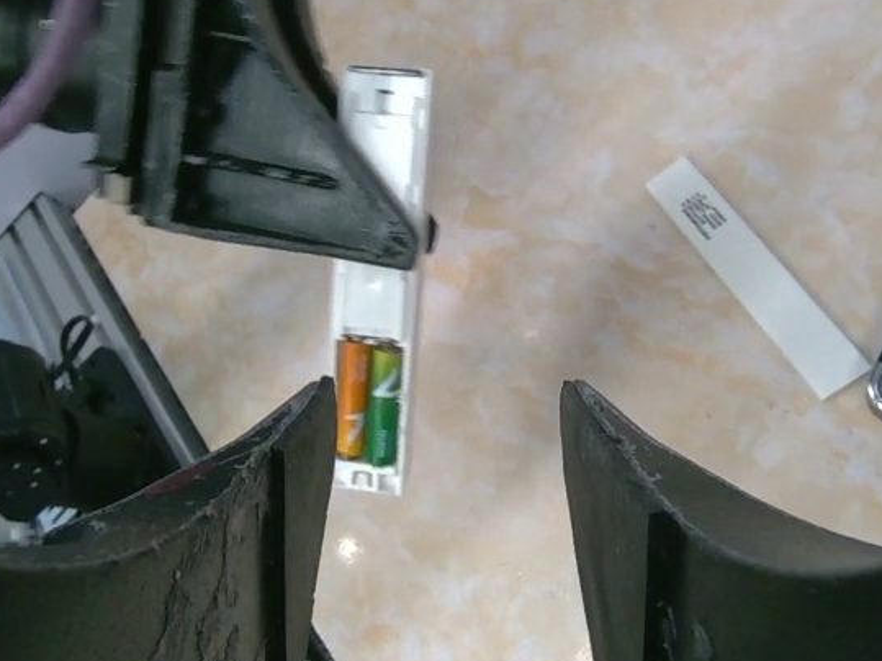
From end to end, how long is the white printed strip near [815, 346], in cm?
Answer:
14.9 centimeters
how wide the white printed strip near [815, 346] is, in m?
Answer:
0.028 meters
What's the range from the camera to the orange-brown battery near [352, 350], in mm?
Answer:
249 millimeters
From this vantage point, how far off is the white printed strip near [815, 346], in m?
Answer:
0.344 meters
